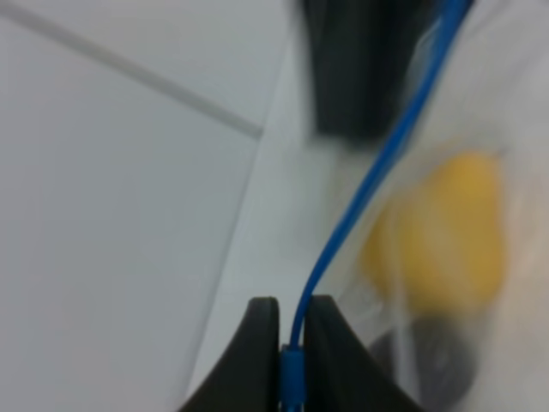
Operator: Give an estimate of the distance between point (286, 260) and point (123, 112). (Unit: millimeters) A rough figure will do.
Robot: The distance separating point (286, 260) and point (123, 112) is roughly 245 mm.
Operator: From the camera's point of view, is point (217, 150) more than 400 mm away? True or false?
Robot: true
Operator: Tell me the distance from the camera to point (286, 260). (Unit: millimeters) A rough figure will do.
Robot: Point (286, 260) is at a depth of 471 mm.
Operator: Need depth of point (230, 77) from the camera. (Unit: millimeters) A rough figure will do.
Robot: Point (230, 77) sits 629 mm from the camera.
Operator: I need to know: is point (21, 223) nearer the camera than point (207, 124) is? True or false?
Robot: true
Operator: From point (531, 113), how far is point (217, 150) in millimeters? A rough figure will do.
Robot: The distance from point (531, 113) to point (217, 150) is 367 mm.
Operator: How far is point (21, 223) away from point (207, 124) in millimeters? A rough figure will do.
Robot: Point (21, 223) and point (207, 124) are 227 mm apart.
